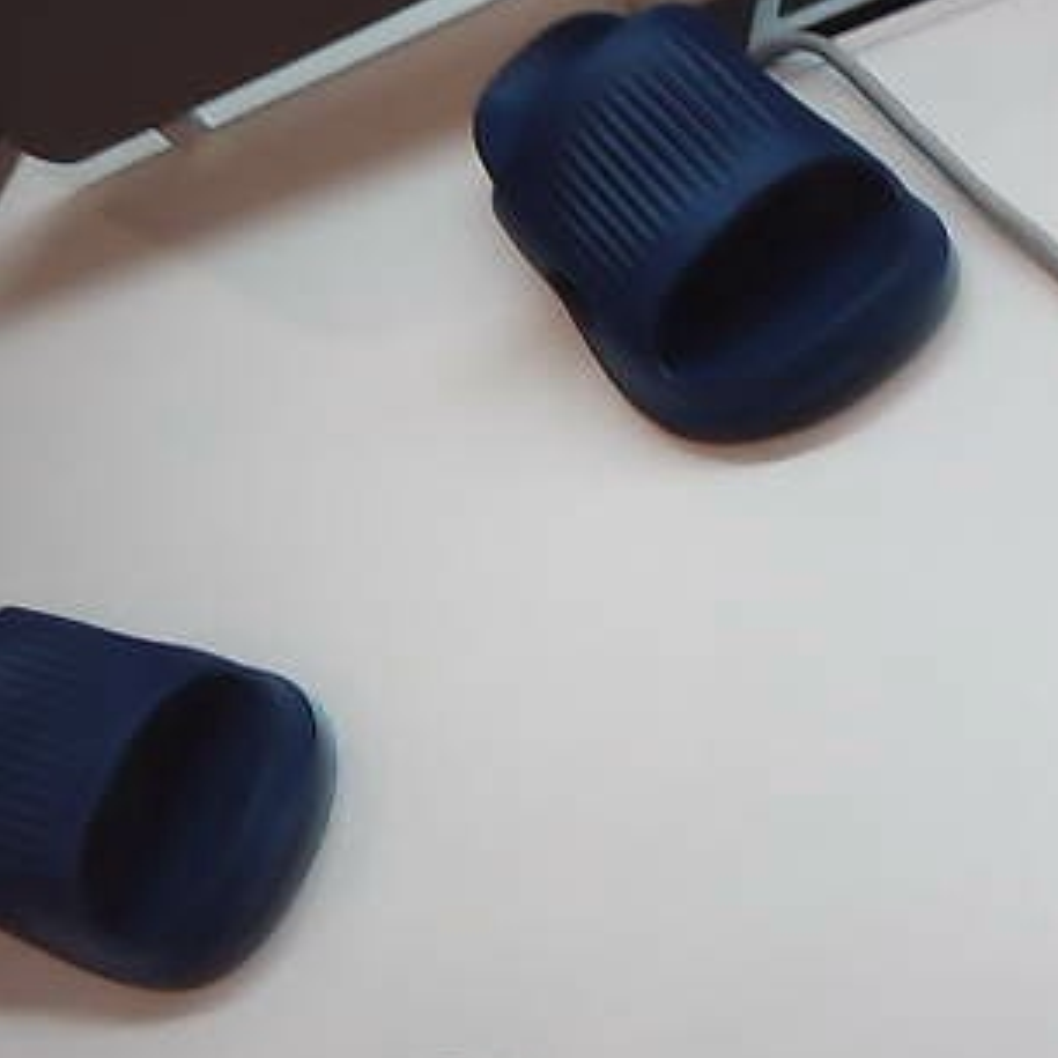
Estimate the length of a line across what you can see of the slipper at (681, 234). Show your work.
Actual span ≈ 10.7 cm
Endpoints: (584, 332), (807, 109)
Apparent span = √((807 - 584)² + (332 - 109)²) = 315 px
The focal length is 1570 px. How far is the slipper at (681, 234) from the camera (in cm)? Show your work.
Depth = focal length × actual span / apparent span = 1570 × 10.7 / 315 = 53.3 cm
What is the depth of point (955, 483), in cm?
45.2
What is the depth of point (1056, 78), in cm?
53.0
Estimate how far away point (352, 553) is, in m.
0.594
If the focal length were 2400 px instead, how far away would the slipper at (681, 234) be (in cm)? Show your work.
Depth = focal length × actual span / apparent span = 2400 × 10.7 / 315 = 81.5 cm
